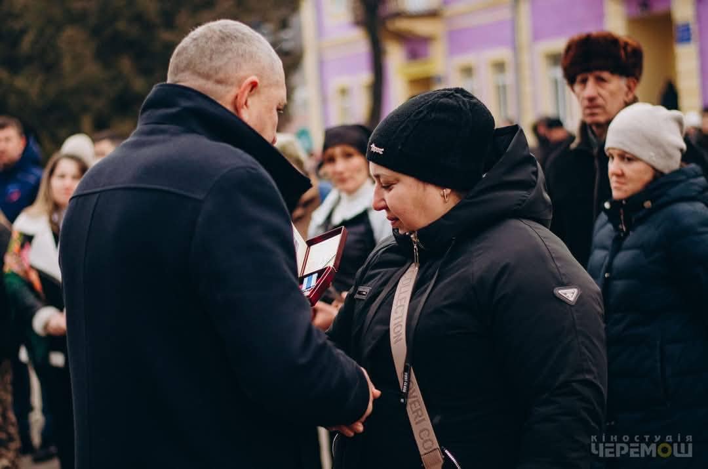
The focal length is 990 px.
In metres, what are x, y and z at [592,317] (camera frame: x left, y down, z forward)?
(-0.63, 0.22, 2.60)

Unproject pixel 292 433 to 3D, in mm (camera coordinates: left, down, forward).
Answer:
(164, 531, 2645)

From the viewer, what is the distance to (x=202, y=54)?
2660mm

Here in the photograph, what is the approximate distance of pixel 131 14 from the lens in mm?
23266

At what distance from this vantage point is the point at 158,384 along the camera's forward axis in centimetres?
247

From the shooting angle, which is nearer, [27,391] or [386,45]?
[27,391]

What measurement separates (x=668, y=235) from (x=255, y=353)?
2.08 m

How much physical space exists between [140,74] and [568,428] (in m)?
22.2

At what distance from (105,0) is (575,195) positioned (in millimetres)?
20279

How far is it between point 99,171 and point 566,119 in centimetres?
2034

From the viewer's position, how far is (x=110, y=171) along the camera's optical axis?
258 centimetres

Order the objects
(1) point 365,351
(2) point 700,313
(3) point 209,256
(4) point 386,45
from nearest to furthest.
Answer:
(3) point 209,256 → (1) point 365,351 → (2) point 700,313 → (4) point 386,45

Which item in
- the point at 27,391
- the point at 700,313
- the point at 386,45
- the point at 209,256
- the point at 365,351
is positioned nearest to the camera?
the point at 209,256

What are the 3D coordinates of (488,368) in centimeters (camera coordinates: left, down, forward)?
(-36, 36, 265)

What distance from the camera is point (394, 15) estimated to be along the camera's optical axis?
2620cm

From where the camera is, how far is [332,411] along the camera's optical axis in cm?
251

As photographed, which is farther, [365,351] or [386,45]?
[386,45]

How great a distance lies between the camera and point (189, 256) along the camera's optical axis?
7.89 feet

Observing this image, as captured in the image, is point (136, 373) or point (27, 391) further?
point (27, 391)

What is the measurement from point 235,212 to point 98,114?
21260mm

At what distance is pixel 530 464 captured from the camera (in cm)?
251

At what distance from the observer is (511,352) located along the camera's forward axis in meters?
2.59

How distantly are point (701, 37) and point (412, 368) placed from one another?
16621 millimetres
